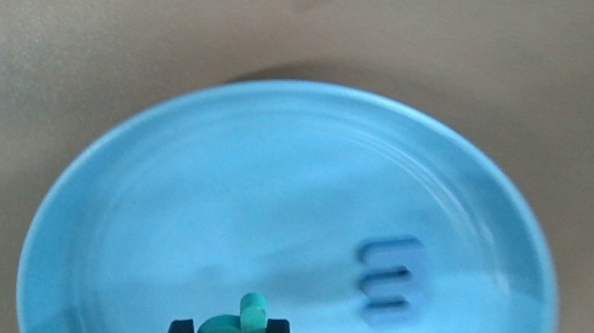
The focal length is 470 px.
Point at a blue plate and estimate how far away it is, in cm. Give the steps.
Pixel: (324, 199)
Opposite edges: (32, 223), (554, 279)
Size in pixels = sqrt((554 - 32)^2 + (279 - 223)^2) = 525 px
Real size: about 18.1 cm
Depth = focal length * real size / size in pixels = 470 * 18.1 / 525 = 16.2 cm
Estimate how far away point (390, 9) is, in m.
0.157
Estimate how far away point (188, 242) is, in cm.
18.5
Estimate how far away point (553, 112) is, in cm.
16.7
